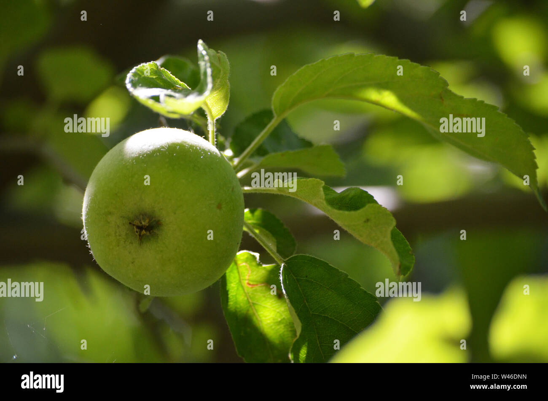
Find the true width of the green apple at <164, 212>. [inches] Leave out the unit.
2.2
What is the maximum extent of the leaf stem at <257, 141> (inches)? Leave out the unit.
1.1
